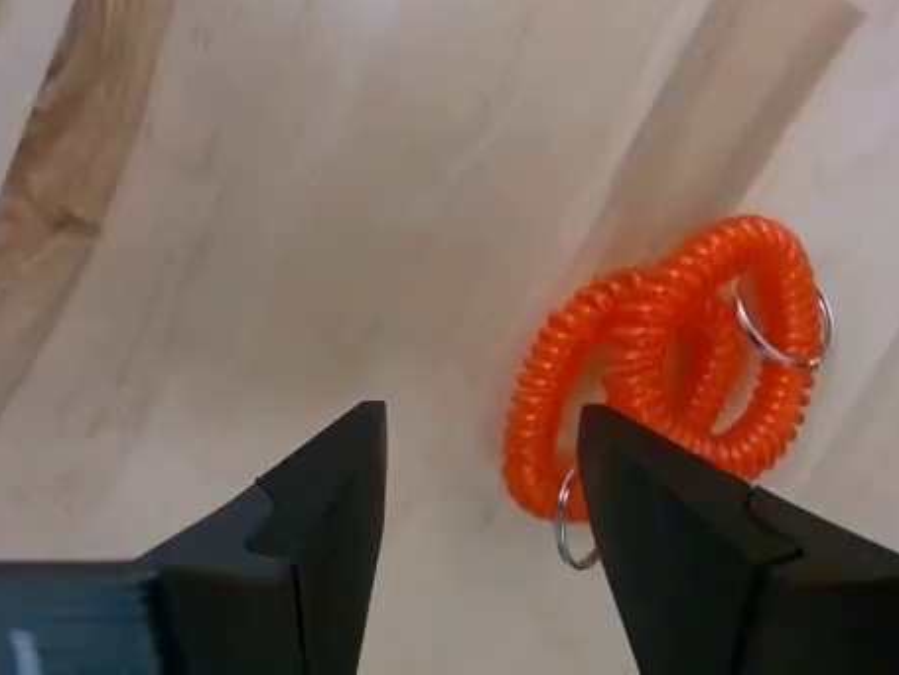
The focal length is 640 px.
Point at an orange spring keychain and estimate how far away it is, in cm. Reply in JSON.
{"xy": [653, 310], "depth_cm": 11.3}
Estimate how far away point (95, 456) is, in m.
0.11
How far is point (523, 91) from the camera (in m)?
0.11
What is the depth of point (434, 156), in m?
0.11
